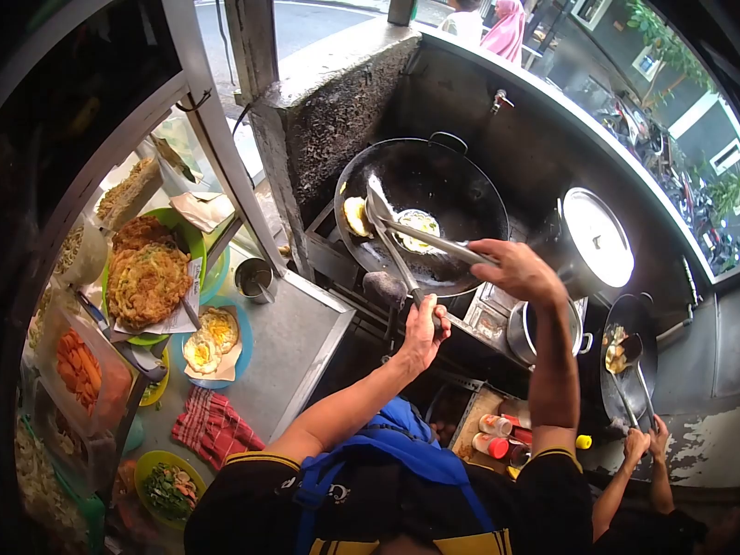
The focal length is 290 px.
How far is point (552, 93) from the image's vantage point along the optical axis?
0.566m

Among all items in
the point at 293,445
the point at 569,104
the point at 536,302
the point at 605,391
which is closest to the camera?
the point at 536,302

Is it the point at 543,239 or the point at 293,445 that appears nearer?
the point at 293,445

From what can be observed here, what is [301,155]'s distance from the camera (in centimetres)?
56.1

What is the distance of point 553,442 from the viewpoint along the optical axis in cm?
25.3

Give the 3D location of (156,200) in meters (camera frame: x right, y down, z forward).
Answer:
(-0.507, -0.187, 0.516)

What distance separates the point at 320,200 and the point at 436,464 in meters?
0.698

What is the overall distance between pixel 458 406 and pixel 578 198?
2.532ft

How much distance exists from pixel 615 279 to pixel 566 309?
521 millimetres

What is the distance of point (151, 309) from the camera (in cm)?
30.8

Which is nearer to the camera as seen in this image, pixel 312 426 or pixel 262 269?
pixel 312 426

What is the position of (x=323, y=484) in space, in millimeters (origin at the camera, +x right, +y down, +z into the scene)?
(-47, 203, 222)

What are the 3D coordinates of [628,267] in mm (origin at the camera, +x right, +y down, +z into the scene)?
(774, -37, 588)

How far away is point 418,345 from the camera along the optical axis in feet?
1.442

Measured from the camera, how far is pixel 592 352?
78.0 cm

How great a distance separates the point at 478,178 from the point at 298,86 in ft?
1.868

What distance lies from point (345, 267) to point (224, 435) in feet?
1.822

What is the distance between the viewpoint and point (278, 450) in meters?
0.332

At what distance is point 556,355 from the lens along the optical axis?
11.23 inches

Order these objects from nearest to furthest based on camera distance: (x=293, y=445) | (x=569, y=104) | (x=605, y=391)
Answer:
(x=293, y=445) < (x=569, y=104) < (x=605, y=391)

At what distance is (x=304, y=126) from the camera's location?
49.8 centimetres

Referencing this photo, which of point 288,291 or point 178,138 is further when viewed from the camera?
point 288,291

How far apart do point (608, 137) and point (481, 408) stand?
890mm
